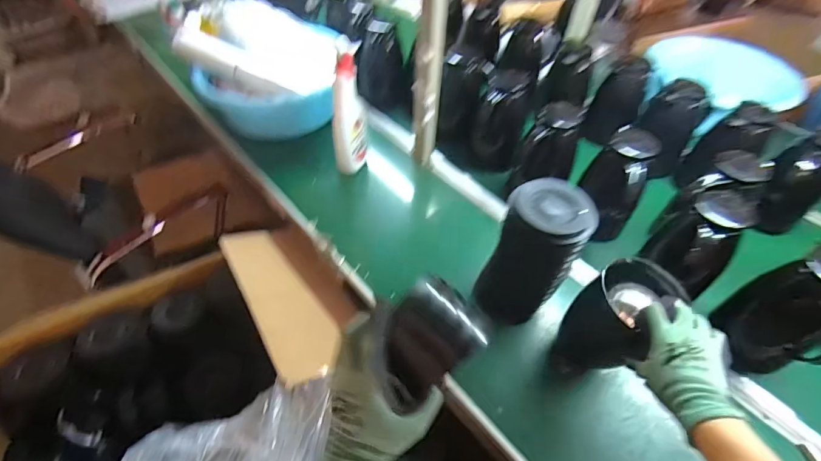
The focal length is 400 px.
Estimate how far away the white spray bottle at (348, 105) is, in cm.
86.5
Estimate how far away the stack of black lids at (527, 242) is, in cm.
67.6
